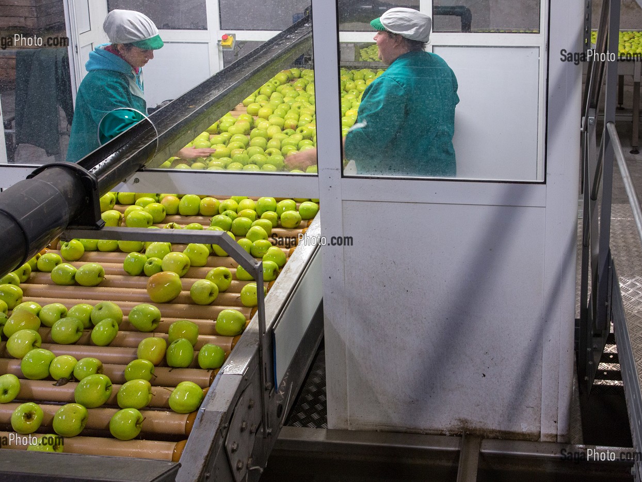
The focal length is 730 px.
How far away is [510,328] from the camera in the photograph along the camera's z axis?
2618mm

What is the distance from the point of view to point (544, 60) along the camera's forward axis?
2294mm

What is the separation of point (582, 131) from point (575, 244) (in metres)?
0.87

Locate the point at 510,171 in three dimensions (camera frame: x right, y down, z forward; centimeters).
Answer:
(63, -23, 243)

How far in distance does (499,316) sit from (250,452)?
1058mm

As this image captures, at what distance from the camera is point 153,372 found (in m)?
2.12

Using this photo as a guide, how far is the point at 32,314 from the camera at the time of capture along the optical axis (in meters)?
2.32

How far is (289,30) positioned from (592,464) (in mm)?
1831

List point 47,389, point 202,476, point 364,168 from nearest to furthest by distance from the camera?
1. point 202,476
2. point 47,389
3. point 364,168

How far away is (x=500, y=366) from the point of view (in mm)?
2678

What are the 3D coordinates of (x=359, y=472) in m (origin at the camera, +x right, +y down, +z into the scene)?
(0.14, 0.85, 2.70)

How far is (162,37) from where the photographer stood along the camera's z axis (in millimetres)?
2653

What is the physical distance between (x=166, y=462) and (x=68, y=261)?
1915mm

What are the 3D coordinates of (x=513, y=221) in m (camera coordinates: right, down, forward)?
(0.65, -0.06, 2.47)

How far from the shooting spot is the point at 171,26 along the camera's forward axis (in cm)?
264

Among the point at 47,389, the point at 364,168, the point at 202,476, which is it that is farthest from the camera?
the point at 364,168

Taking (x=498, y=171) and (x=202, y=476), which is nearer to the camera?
(x=202, y=476)

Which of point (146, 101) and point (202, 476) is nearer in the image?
point (202, 476)

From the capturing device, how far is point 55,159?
9.16ft

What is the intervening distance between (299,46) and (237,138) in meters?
0.47

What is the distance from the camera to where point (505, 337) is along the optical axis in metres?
2.63

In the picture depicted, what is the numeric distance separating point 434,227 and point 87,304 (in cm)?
120

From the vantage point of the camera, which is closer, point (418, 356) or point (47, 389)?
point (47, 389)
